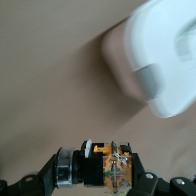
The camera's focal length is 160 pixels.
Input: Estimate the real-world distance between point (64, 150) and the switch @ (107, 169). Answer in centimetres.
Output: 4.3
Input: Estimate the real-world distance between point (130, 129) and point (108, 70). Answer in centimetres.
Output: 19.9
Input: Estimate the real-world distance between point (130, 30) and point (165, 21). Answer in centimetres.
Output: 7.2
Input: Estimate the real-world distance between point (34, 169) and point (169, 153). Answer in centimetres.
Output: 49.7
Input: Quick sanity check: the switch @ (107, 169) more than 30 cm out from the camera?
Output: Nope.
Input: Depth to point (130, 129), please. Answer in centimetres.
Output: 49.2
